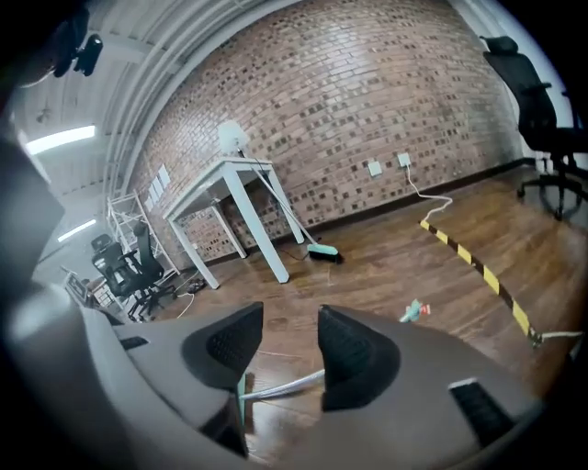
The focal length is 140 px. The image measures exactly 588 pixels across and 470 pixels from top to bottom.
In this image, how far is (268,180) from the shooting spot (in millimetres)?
1098

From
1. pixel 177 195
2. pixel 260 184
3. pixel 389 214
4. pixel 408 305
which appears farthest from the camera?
pixel 177 195

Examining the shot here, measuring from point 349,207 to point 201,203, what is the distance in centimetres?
113.6

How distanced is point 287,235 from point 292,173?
1.825 feet

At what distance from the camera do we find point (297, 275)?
0.784 meters

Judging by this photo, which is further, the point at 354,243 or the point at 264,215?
the point at 264,215

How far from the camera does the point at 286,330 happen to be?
1.563ft

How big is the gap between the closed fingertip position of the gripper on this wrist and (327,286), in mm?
554

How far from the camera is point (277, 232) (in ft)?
4.269

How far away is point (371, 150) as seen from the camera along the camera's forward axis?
0.829 m

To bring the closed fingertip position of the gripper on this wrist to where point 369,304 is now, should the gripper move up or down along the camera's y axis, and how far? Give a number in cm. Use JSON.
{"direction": "down", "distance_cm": 19.3}

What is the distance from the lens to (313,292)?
609 millimetres

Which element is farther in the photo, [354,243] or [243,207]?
[354,243]

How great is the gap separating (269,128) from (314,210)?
2.505 ft

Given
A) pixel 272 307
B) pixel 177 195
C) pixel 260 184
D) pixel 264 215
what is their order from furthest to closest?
1. pixel 177 195
2. pixel 264 215
3. pixel 260 184
4. pixel 272 307

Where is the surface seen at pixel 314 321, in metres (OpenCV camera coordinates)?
(0.078, 0.325, 0.461)

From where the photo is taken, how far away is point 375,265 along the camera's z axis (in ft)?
1.881

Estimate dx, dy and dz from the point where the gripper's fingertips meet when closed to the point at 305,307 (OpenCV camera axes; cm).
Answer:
(5.7, 25.8, 43.7)

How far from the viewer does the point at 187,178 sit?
129.9 cm

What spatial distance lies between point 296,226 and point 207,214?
3.478 ft

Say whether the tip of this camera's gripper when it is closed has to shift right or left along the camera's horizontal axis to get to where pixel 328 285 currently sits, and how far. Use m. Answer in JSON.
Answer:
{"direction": "right", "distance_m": 0.168}

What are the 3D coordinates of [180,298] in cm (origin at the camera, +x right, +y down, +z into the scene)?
(-119.7, 68.0, 114.2)

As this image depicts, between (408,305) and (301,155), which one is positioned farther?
(301,155)

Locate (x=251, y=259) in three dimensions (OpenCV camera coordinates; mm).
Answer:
(-434, 253, 1366)

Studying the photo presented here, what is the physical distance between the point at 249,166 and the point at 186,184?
1.202 metres

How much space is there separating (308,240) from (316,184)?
47.2 cm

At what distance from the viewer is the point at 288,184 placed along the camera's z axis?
109.1 centimetres
